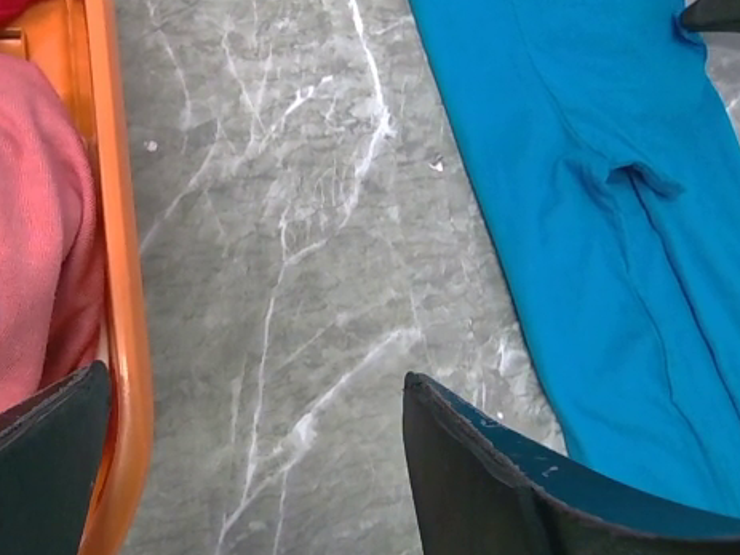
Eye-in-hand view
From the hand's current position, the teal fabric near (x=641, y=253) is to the right.
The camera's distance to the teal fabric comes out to forty-two centimetres.
